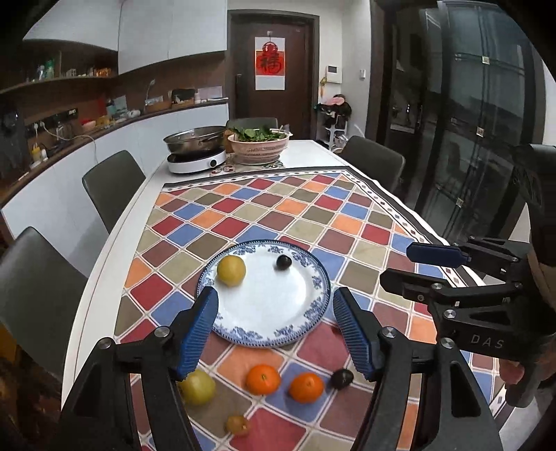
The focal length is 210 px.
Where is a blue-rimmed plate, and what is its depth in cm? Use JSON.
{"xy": [315, 295], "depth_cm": 32.0}
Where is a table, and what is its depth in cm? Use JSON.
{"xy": [115, 250], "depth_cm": 40.8}
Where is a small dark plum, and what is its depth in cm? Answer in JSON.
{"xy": [284, 262], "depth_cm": 36.3}
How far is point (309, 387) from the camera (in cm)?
19.0
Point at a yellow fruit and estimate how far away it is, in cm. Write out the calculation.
Location: (231, 270)
Opposite edges: (230, 287), (231, 255)
Apparent span = √((231 - 230)² + (287 - 255)²) = 32 px
Physical span ≈ 5.2 cm
Depth = focal length × physical span / apparent span = 210 × 5.2 / 32 = 34.1 cm
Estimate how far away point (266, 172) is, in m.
0.74
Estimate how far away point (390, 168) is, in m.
0.70
